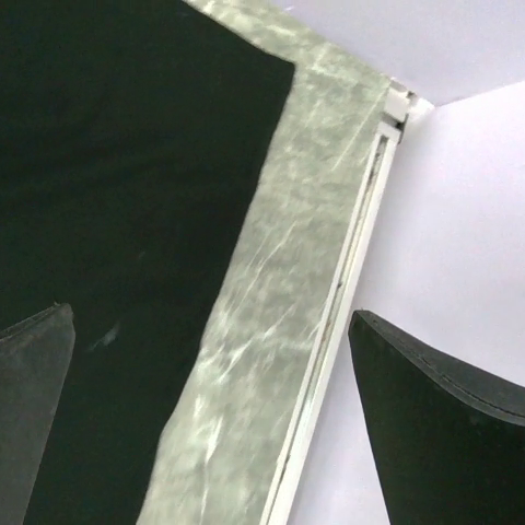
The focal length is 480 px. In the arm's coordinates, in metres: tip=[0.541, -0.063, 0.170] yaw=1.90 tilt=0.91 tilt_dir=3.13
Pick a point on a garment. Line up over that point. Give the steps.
Garment: at (11, 144)
Where the gripper would land: (116, 283)
Gap right in the image ≈ -0.059 m
Gap up in the image ≈ 0.080 m
Image right, in the arm's axes = (cos(yaw), sin(yaw)) = (cos(1.90), sin(1.90)) = (-0.323, 0.946)
Image up, in the arm's axes = (-sin(yaw), cos(yaw)) = (-0.946, -0.323)
Move = gap right × image right + gap up × image up = -0.059 × (-0.323, 0.946) + 0.080 × (-0.946, -0.323) = (-0.057, -0.082) m
Target = tip + move = (0.541, -0.063) + (-0.057, -0.082) = (0.484, -0.145) m
Distance to move = √((-0.057)² + (-0.082)²) = 0.100 m
Lined up to begin with (within 0.02 m)? 0.100 ≥ 0.02, so no
